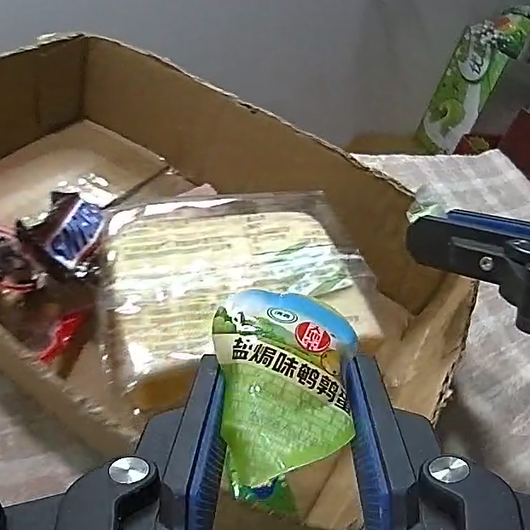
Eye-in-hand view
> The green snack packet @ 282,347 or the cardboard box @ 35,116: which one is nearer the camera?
the green snack packet
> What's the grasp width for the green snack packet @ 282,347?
~0.026 m
